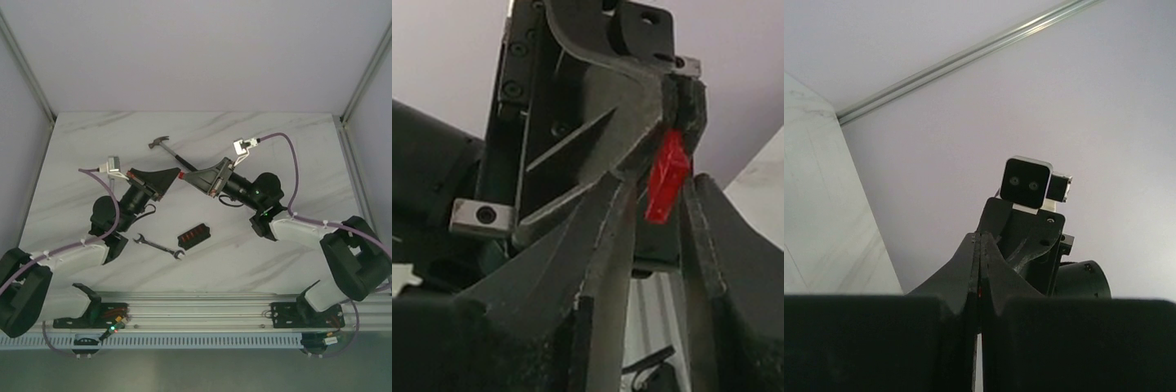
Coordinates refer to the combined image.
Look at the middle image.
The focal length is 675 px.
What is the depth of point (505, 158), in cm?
23.1
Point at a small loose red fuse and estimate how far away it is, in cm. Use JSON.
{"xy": [666, 173], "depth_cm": 14.2}
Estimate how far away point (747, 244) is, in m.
0.098
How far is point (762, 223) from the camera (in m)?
0.651
